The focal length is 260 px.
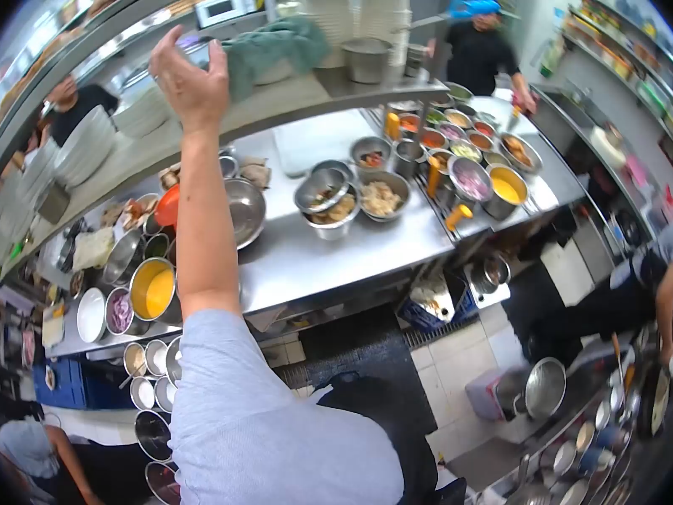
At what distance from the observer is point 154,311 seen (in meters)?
0.63

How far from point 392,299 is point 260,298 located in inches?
34.64

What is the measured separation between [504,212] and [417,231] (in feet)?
1.14

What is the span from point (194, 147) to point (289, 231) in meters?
0.55

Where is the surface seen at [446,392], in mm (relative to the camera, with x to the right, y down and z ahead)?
(643, 823, 1263)

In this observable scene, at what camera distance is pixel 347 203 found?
2.268ft

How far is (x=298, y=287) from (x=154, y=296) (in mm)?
469

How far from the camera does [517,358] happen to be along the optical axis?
127.2 centimetres

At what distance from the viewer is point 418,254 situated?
0.80m

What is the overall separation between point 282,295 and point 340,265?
20.4 centimetres

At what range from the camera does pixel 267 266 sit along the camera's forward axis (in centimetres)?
78.3

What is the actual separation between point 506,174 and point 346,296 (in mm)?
912

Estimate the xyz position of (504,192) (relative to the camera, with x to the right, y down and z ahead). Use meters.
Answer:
(0.597, -0.214, 0.760)

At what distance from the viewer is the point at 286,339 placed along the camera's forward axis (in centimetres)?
145.8

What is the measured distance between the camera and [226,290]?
0.30 meters

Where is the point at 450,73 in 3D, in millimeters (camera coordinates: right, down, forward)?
(780, -1223, 1331)

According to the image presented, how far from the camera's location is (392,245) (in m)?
0.82

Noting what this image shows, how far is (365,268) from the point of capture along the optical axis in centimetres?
80.8
